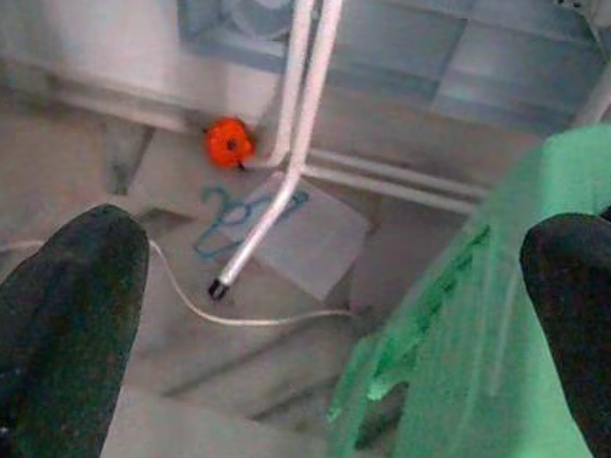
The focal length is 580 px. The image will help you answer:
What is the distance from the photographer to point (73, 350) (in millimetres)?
68

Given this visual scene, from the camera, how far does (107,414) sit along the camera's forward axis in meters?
0.085

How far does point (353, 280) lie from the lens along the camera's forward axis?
3.247ft

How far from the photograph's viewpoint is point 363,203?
108.1 cm

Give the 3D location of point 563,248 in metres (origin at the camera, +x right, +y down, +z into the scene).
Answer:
(0.039, 0.003, 0.089)

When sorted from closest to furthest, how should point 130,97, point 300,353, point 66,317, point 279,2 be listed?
point 66,317, point 279,2, point 300,353, point 130,97

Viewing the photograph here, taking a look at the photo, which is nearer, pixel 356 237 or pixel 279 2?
pixel 279 2

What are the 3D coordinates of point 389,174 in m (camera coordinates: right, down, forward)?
(0.144, -0.095, 1.000)

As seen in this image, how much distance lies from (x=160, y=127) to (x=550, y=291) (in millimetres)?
1151

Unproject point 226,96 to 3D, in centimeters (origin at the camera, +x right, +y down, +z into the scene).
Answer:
(-14.9, -25.0, 107.1)

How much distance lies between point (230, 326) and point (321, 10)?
514mm

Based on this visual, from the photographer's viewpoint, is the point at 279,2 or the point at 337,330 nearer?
the point at 279,2

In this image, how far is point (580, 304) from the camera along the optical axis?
8.4cm

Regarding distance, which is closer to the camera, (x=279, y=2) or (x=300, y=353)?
(x=279, y=2)

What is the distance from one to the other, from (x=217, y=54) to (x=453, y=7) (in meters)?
0.357

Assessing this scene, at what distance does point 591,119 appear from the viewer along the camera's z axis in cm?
73.6

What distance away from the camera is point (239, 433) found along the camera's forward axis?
0.855 m

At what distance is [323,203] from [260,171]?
0.484 feet

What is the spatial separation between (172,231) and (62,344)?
987 millimetres

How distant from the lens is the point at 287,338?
93.7 cm

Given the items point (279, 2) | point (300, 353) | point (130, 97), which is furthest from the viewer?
point (130, 97)

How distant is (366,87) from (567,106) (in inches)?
11.31

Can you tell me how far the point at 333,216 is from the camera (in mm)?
1057
